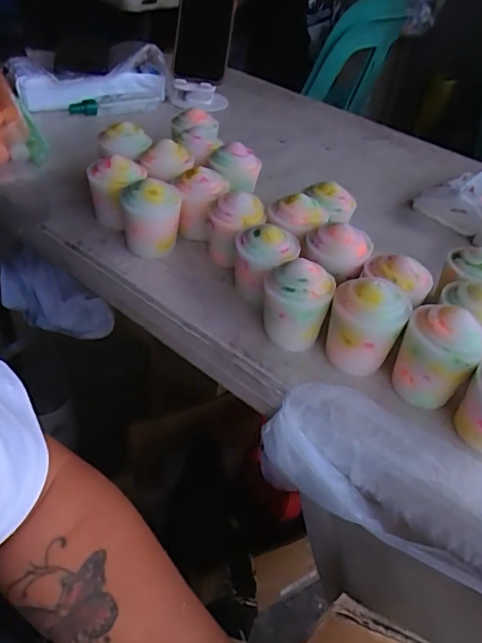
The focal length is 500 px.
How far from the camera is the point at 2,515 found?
0.918 feet

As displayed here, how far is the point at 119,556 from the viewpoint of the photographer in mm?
315

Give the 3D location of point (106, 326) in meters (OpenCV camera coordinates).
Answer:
(-0.248, 0.009, 0.932)

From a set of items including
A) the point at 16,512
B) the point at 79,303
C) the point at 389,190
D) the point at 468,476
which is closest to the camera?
the point at 16,512

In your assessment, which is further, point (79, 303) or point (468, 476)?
point (79, 303)

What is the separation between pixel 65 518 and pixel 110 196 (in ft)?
1.01

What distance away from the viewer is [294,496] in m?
0.75

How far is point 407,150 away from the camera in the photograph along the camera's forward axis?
2.598 ft

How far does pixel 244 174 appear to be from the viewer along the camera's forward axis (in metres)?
0.55

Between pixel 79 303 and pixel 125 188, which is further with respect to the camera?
pixel 79 303

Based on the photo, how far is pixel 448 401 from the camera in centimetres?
39.0

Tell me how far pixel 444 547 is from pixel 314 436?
11.8 cm

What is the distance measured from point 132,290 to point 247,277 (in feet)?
0.37

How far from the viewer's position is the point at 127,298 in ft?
1.59

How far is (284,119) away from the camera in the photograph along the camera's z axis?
843 mm

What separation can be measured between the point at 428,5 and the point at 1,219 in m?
1.87

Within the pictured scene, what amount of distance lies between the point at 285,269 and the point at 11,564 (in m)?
0.27

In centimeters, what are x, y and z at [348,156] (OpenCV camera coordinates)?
(15.8, -24.2, 74.0)

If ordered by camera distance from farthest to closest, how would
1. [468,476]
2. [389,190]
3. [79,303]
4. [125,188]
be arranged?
[79,303] → [389,190] → [125,188] → [468,476]

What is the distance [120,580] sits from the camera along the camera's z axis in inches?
12.10

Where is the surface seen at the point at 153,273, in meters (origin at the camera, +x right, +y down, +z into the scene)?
(-0.086, -0.047, 0.492)

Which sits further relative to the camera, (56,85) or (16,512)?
(56,85)

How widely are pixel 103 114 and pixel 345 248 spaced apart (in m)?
0.50
